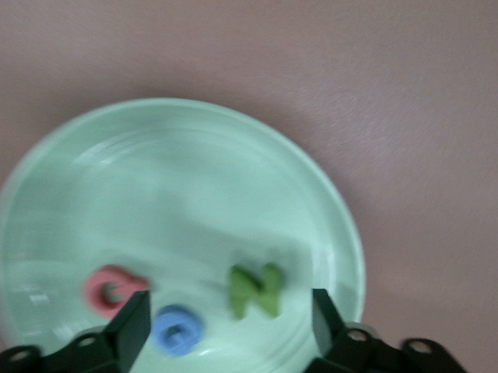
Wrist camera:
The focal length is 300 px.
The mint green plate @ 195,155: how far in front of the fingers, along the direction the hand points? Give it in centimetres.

1 centimetre

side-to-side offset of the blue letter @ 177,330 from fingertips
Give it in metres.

0.03 metres to the left

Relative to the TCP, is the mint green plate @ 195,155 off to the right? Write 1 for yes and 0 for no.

0

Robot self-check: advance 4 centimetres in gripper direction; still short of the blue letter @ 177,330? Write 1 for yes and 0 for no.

0

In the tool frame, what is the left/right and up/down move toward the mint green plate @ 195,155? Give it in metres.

0.02 metres to the left, 0.08 metres up

